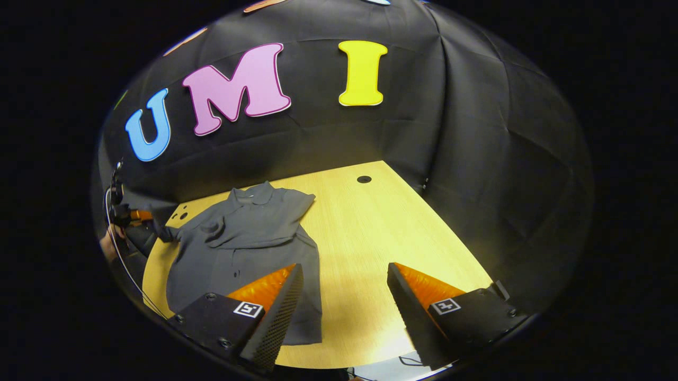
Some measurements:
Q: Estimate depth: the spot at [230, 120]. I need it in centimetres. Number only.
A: 43.4
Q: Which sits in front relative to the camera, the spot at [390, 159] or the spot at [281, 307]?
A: spot at [281, 307]
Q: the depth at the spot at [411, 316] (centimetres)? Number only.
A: 7.3
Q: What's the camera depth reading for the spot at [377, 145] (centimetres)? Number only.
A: 67.1
